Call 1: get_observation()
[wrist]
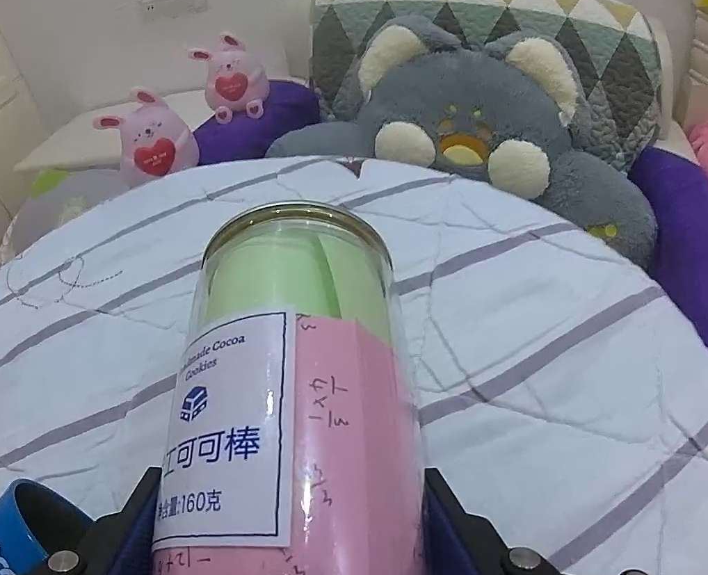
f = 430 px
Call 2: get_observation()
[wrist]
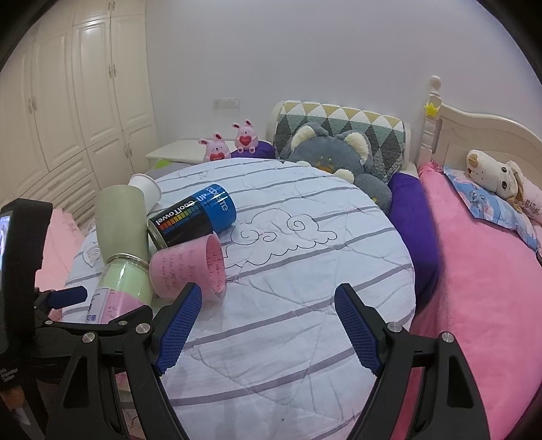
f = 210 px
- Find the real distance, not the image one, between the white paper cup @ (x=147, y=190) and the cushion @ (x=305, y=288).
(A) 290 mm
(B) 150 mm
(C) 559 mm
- (A) 290 mm
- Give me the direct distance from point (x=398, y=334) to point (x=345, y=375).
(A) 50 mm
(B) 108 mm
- (B) 108 mm
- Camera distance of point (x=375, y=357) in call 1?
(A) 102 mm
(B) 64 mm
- (A) 102 mm
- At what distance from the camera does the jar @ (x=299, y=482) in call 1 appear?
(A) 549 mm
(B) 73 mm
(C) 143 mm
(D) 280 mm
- (B) 73 mm
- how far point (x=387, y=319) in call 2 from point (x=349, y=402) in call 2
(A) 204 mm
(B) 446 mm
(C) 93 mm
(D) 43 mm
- (C) 93 mm
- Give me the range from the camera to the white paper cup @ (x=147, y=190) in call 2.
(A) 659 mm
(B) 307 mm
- (B) 307 mm
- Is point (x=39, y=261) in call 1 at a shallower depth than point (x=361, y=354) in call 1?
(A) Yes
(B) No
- (B) No
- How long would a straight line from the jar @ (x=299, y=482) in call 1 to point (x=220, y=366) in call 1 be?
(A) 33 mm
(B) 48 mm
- (A) 33 mm
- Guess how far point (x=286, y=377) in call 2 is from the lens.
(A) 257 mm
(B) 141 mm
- (B) 141 mm
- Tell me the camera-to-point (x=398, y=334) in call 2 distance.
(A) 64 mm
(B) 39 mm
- (A) 64 mm
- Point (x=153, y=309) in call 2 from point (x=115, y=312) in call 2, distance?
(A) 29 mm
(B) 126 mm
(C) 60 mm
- (C) 60 mm
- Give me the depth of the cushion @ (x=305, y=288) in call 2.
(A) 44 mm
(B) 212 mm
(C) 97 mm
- (B) 212 mm
